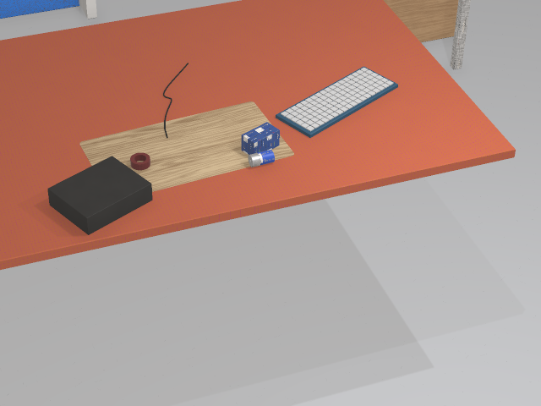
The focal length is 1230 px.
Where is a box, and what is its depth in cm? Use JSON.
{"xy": [100, 194], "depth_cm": 297.7}
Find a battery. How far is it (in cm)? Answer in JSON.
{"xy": [261, 158], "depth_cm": 315.0}
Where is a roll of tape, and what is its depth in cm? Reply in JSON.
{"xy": [140, 157], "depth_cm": 317.2}
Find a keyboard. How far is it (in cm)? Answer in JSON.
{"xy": [336, 101], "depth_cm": 337.9}
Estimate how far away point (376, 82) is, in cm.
345.9
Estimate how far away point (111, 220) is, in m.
2.974
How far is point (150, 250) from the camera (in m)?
4.332
